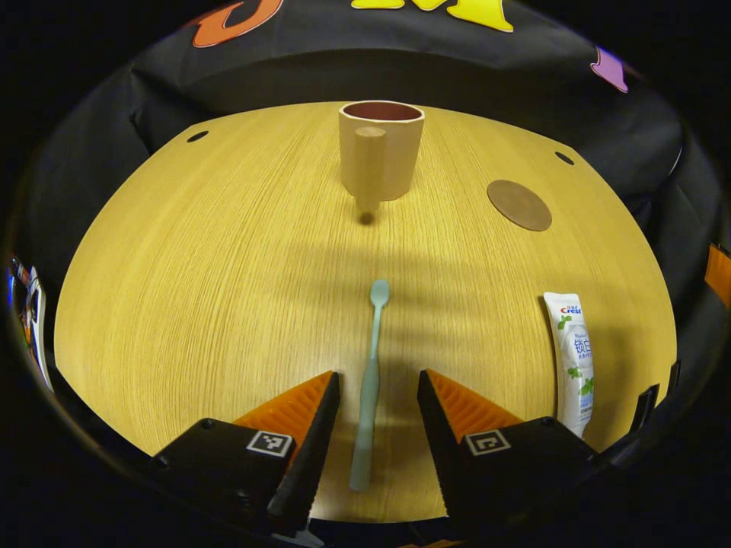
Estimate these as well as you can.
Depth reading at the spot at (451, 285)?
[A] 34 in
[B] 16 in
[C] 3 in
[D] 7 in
D
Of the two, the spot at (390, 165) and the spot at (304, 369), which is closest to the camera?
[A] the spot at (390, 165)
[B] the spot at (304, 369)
B
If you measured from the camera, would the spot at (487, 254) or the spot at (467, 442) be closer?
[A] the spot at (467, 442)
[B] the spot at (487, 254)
A
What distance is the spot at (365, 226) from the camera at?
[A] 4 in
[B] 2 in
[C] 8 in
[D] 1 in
C
